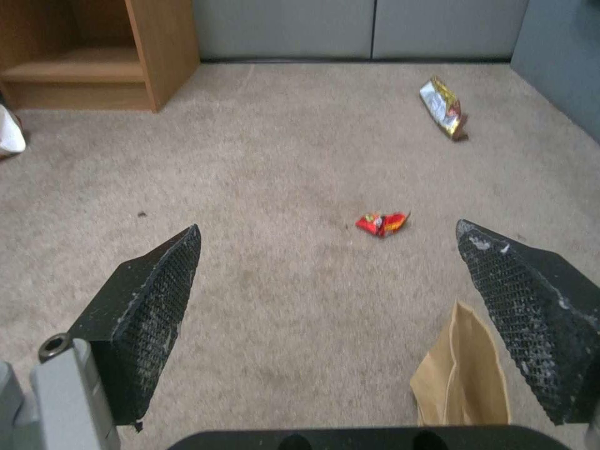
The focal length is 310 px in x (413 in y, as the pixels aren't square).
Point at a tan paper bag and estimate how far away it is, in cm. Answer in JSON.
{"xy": [459, 383], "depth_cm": 26.3}
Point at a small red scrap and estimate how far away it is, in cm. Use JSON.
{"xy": [375, 224], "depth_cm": 43.9}
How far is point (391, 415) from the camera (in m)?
0.29
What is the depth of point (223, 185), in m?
0.52
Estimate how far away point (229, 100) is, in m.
0.74
